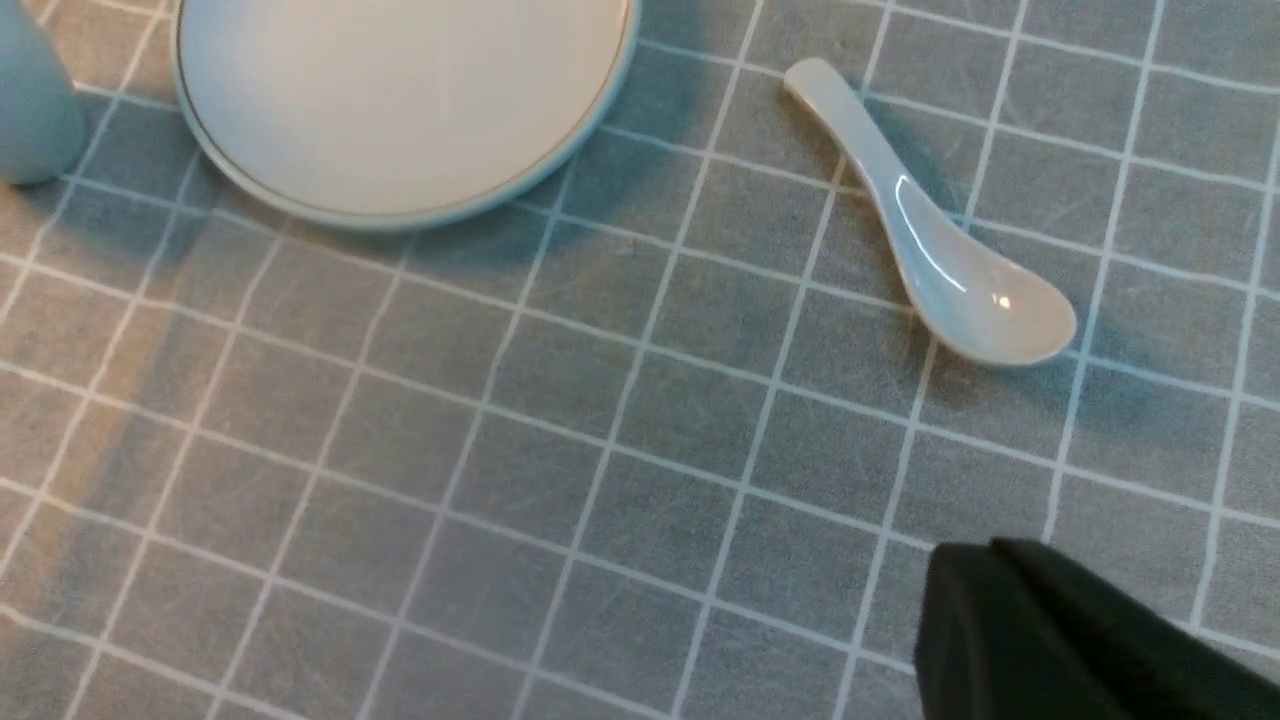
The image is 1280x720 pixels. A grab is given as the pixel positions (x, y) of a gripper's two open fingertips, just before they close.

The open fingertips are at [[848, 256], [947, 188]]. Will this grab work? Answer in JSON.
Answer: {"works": true}

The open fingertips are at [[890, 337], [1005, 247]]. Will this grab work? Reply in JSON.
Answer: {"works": true}

